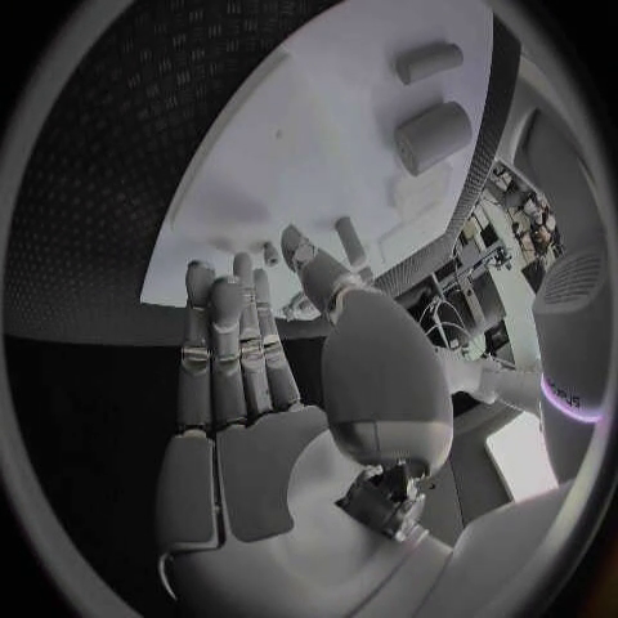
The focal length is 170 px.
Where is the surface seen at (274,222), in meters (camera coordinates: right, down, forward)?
(-0.025, -0.058, 0.138)

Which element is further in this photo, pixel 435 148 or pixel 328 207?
pixel 328 207

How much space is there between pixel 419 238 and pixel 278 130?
0.32m

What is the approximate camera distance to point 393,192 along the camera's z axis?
0.518 feet

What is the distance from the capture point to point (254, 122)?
71 mm

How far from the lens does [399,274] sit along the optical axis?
1.479 ft

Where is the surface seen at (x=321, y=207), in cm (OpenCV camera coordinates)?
(1.5, -7.3, 14.6)

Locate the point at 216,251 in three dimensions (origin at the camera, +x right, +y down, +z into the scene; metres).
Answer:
(-0.078, -0.040, 0.139)

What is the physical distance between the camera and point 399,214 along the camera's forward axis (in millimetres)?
196

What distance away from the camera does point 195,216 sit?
0.10m

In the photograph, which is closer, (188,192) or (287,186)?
(188,192)

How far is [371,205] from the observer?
16.7 centimetres

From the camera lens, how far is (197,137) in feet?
0.24

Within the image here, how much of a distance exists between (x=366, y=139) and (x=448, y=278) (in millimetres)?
1370

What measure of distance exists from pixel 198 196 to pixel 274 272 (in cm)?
12.2

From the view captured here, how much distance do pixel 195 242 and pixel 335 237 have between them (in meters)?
0.15

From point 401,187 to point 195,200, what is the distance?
19.4cm

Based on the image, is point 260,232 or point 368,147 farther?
point 260,232

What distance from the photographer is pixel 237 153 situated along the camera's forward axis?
0.08 meters

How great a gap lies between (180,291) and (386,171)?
0.24 meters

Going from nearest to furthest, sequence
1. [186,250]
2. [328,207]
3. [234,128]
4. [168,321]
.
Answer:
[234,128] < [186,250] < [328,207] < [168,321]

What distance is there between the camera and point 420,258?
1.311 ft

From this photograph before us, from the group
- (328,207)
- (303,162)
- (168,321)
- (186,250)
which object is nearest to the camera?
(303,162)
